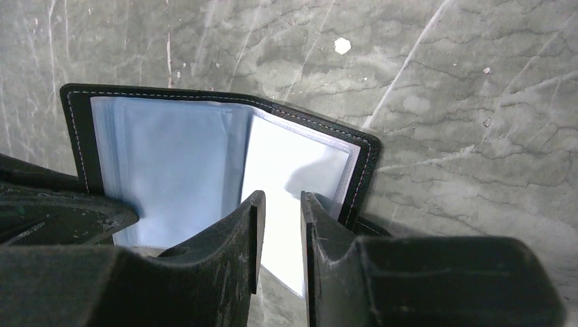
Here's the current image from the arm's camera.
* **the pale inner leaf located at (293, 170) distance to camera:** 154 millimeters.
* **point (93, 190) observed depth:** 156 millimeters.
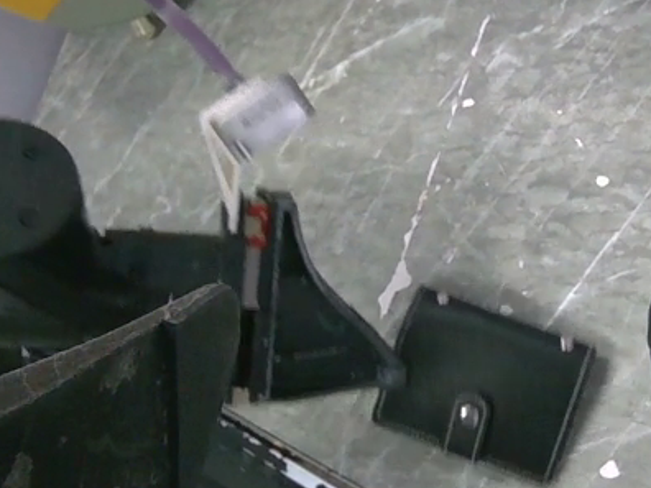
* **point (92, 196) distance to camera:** 704 millimeters.
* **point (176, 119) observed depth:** 653 millimeters.
